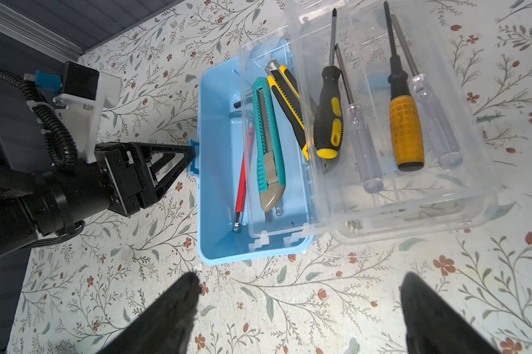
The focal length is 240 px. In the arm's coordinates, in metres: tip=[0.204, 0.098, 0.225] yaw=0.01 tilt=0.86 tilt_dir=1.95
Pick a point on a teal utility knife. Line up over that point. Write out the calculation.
Teal utility knife: pixel (267, 139)
Going straight down, the gripper lands at: (367, 251)
Gap right in the picture ≈ -0.094 m
Gap up in the picture ≈ 0.119 m
Picture right, in the arm's axes = (cos(yaw), sin(yaw)) = (cos(0.01), sin(0.01)) = (1.000, 0.010)
Picture up, in the arm's axes = (-sin(yaw), cos(yaw)) = (-0.010, 1.000)
Move = gap right × picture right + gap up × picture up = -0.094 × (1.000, 0.010) + 0.119 × (-0.010, 1.000) = (-0.095, 0.118) m
New position = tip + move = (0.204, 0.098) + (-0.095, 0.118) = (0.109, 0.216) m
Length of the move = √((-0.095)² + 0.118²) = 0.151 m
Lined up already (within 0.02 m)? 0.151 ≥ 0.02, so no
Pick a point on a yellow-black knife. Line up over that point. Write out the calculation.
Yellow-black knife: pixel (288, 107)
Going straight down, the gripper lands at: (367, 251)
Gap right in the picture ≈ -0.064 m
Gap up in the picture ≈ 0.150 m
Picture right, in the arm's axes = (cos(yaw), sin(yaw)) = (cos(0.01), sin(0.01)) = (1.000, 0.010)
Picture up, in the arm's axes = (-sin(yaw), cos(yaw)) = (-0.010, 1.000)
Move = gap right × picture right + gap up × picture up = -0.064 × (1.000, 0.010) + 0.150 × (-0.010, 1.000) = (-0.066, 0.149) m
New position = tip + move = (0.204, 0.098) + (-0.066, 0.149) = (0.138, 0.247) m
Length of the move = √((-0.066)² + 0.149²) = 0.163 m
Lined up already (within 0.02 m)? 0.163 ≥ 0.02, so no
